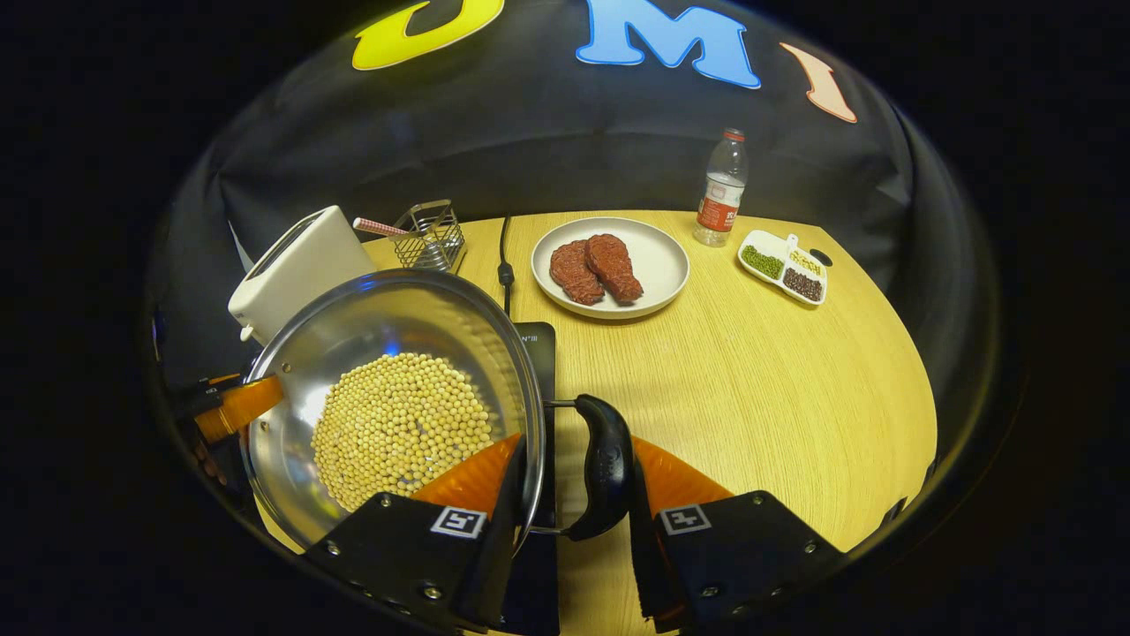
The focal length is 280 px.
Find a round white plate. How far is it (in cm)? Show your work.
Position in the image: (660, 263)
Opposite edges: (532, 268), (689, 268)
Size in pixels = 689 - 532 = 157 px
Physical size ~ 20.6 cm
Depth = focal length * physical size / size in pixels = 280 * 20.6 / 157 = 36.7 cm
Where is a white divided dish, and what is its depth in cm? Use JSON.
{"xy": [774, 246], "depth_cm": 37.8}
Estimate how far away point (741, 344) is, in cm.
28.3
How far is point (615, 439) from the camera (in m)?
0.109
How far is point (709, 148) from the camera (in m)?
0.377
